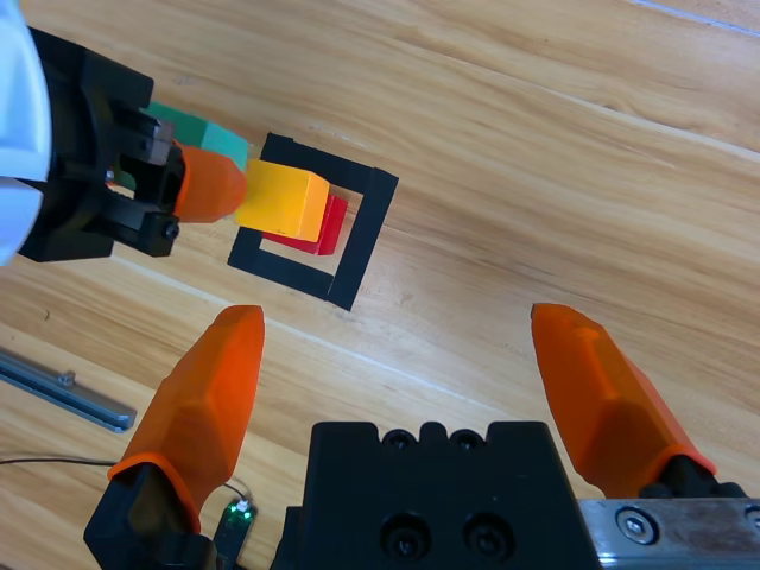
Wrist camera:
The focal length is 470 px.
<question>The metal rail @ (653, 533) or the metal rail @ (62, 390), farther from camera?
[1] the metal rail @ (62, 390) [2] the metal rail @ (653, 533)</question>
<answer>1</answer>
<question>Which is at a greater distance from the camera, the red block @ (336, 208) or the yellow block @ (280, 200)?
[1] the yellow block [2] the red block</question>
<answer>2</answer>
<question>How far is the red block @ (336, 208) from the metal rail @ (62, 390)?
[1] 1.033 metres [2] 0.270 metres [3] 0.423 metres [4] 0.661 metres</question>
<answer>2</answer>
